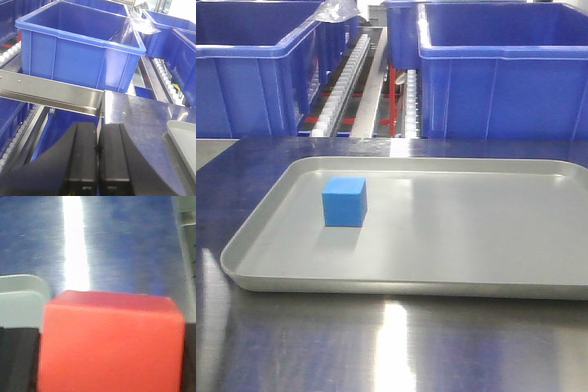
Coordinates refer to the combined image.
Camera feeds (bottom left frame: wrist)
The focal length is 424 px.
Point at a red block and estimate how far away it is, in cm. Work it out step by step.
Location: (113, 349)
Endpoints: (37, 372), (180, 380)
Apparent size = √((180 − 37)² + (380 − 372)²) = 143 px
Actual size ≈ 3.3 cm
Depth = focal length × actual size ÷ apparent size = 424 × 3.3 ÷ 143 = 9.8 cm
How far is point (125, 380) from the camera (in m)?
0.097
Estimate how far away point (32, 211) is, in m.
0.508
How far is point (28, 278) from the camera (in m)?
0.410
